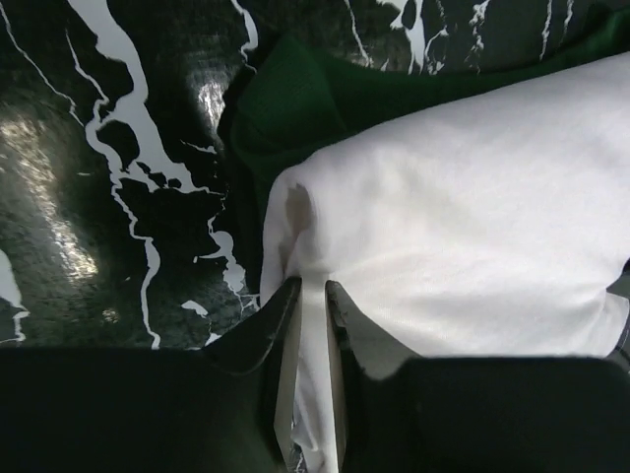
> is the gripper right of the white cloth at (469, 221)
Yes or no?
no
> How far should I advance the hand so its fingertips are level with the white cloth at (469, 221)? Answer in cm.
2.7 centimeters
